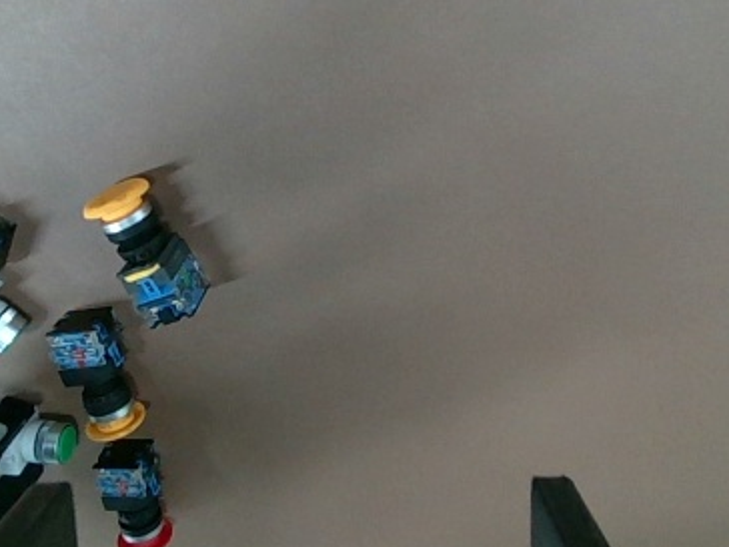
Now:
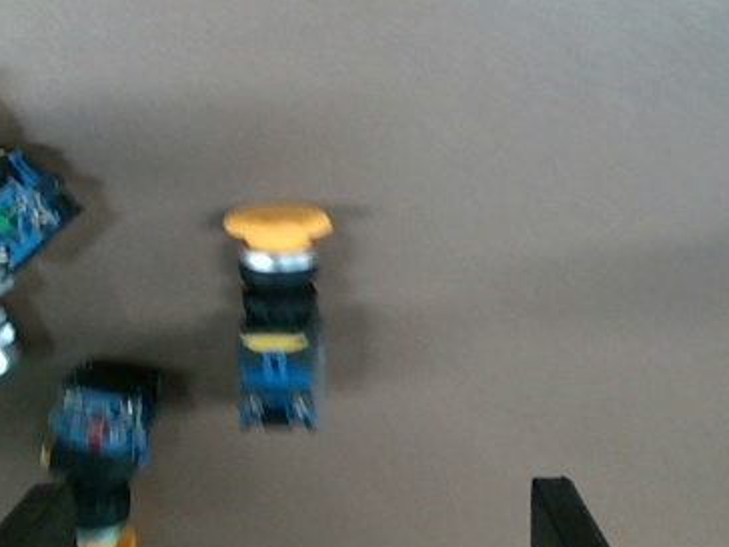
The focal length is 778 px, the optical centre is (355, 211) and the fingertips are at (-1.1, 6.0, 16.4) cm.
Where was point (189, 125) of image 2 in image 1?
[48, 152]
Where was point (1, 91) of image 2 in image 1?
out of view
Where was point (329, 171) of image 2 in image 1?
[146, 148]
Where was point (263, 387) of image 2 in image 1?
[149, 302]
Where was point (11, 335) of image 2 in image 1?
[11, 315]
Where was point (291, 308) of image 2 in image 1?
[144, 248]
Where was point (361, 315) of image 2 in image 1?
[207, 230]
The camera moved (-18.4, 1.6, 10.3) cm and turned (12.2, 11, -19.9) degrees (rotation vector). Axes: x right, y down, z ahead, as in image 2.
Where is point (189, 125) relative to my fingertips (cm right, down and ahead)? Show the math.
In image 1: (48, 152)
Lens distortion: small
With the camera's turn undone = (48, 152) rotated by (-12.2, -11, 19.9) degrees = (-121, 180)
Disparity in x = -121 - 189 = -310 px
Pixels from centre = -121 - 355 = -476 px
Depth = (focal length · move right - pixels from centre · move ahead) / disparity = (778 · (-18.4) - (-476) · 10.3) / (-310) = (-14315.2 - (-4902.8)) / (-310) = -9412.4 / (-310) = 30.4 cm
Right of the camera = (x - centre x) · depth / focal length = (189 - 355) · 30.4 / 778 = -6.5 cm
Down from the camera = (y - centre y) · depth / focal length = (125 - 211) · 30.4 / 778 = -3.4 cm
From the fingertips = (right, down, depth) - fingertips = (-6.5, -3.4, 30.4) - (-1.1, 6.0, 16.4) = (-5.4, -9.4, 14.0) cm
Between the fingers? no
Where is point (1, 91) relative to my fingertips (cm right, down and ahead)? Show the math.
In image 1: out of view, so can't triangulate
Depth by eye ≈ 30.1 cm
Right of the camera = (x - centre x) · depth / focal length = (1 - 355) · 30.1 / 778 = -13.7 cm
Down from the camera = (y - centre y) · depth / focal length = (91 - 211) · 30.1 / 778 = -4.6 cm
From the fingertips = (right, down, depth) - fingertips = (-13.7, -4.6, 30.1) - (-1.1, 6.0, 16.4) = (-12.6, -10.6, 13.7) cm
Between the fingers? no
